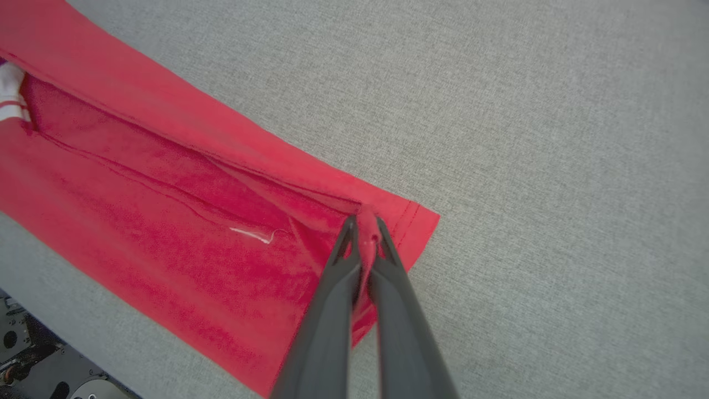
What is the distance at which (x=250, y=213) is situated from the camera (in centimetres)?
17.1

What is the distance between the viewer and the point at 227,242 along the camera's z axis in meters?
0.171

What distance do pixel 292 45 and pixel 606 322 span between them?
27.5cm

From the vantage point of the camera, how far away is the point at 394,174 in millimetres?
176

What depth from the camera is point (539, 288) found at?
6.26 inches

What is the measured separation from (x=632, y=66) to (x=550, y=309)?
19.5 centimetres

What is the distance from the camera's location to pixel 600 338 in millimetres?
153

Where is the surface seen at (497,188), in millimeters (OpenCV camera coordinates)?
(93, -7, 172)

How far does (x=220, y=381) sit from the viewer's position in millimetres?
167

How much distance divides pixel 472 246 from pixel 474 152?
61mm

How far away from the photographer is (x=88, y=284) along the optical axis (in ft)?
0.603

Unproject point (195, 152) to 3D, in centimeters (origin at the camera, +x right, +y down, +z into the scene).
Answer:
(-10.4, -3.1, 17.9)

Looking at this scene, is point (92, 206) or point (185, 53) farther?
point (185, 53)

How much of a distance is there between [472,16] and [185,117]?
22.4cm

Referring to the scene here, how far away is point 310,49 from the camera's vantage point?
199 mm

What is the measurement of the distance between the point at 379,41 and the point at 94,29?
228 millimetres

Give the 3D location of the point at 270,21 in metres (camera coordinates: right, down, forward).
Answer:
(-0.063, -0.136, 0.206)

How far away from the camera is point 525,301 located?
0.158 meters

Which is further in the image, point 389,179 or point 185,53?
point 185,53

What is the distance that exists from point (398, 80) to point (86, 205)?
0.232 meters

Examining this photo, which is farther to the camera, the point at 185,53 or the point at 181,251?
the point at 185,53
